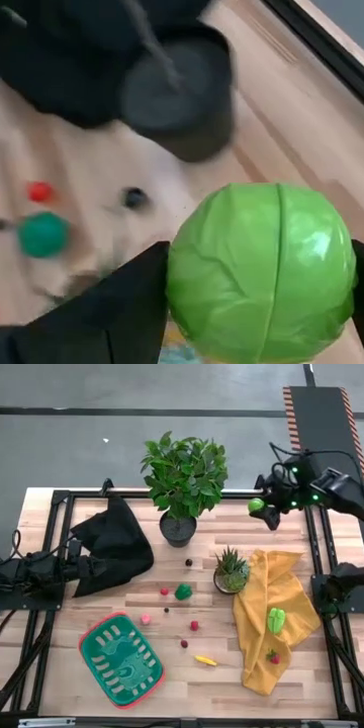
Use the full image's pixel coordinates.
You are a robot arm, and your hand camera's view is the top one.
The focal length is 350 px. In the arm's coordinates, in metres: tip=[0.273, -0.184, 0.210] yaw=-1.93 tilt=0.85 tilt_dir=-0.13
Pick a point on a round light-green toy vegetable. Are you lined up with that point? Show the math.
Round light-green toy vegetable: pixel (261, 270)
Going straight down, the gripper lands at: (260, 256)
Error right in the image ≈ 0.004 m
Error up in the image ≈ -0.010 m
Image right, in the arm's axes = (cos(yaw), sin(yaw)) = (cos(-1.93), sin(-1.93)) = (-0.352, -0.936)
Image up, in the arm's axes = (-sin(yaw), cos(yaw)) = (0.936, -0.352)
Move = error right * image right + error up * image up = 0.004 * (-0.352, -0.936) + (-0.010) * (0.936, -0.352) = (-0.011, 0.000) m
Goal = tip + move = (0.273, -0.184) + (-0.011, 0.000) = (0.262, -0.184) m
Distance to move = sqrt((-0.011)^2 + 0.000^2) = 0.011 m
Lined up (within 0.02 m)? 0.011 < 0.02, so yes
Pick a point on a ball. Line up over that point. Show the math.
Ball: pixel (188, 293)
Going straight down, the gripper lands at: (260, 256)
Error right in the image ≈ -0.016 m
Error up in the image ≈ -0.015 m
Image right, in the arm's axes = (cos(yaw), sin(yaw)) = (cos(-1.93), sin(-1.93)) = (-0.352, -0.936)
Image up, in the arm's axes = (-sin(yaw), cos(yaw)) = (0.936, -0.352)
Move = error right * image right + error up * image up = -0.016 * (-0.352, -0.936) + (-0.015) * (0.936, -0.352) = (-0.008, 0.020) m
Goal = tip + move = (0.273, -0.184) + (-0.008, 0.020) = (0.265, -0.164) m
Distance to move = sqrt((-0.008)^2 + 0.020^2) = 0.022 m
Lined up to begin with (within 0.02 m)? 0.022 >= 0.02, so no
